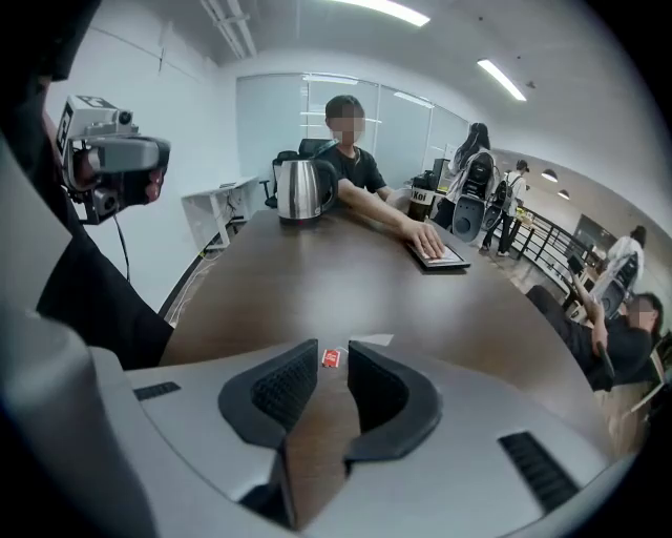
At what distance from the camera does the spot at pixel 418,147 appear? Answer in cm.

236.3

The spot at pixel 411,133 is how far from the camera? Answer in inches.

86.7

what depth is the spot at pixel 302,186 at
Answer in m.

0.468

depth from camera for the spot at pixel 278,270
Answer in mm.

326

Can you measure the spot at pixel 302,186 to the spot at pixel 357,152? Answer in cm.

51.6

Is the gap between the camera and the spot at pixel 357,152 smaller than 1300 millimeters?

Yes

